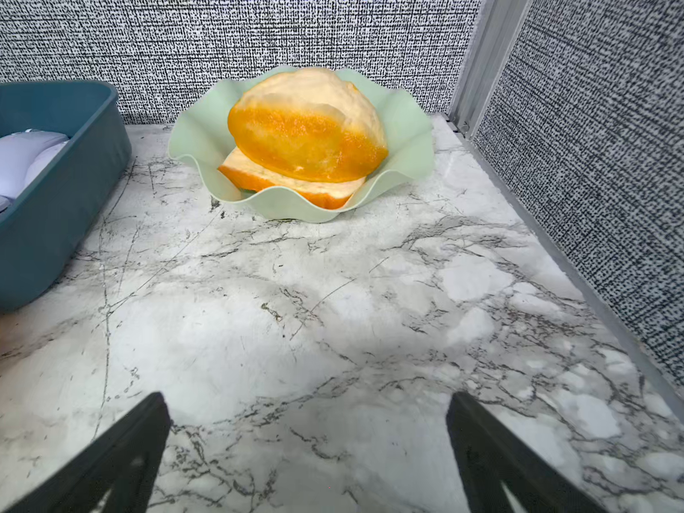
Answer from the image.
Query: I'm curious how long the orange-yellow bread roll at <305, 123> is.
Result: approximately 0.134 meters
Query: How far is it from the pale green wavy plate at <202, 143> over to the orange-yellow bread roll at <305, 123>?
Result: approximately 0.098 meters
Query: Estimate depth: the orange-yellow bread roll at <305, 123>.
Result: approximately 0.222 meters
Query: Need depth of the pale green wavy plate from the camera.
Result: approximately 0.256 meters
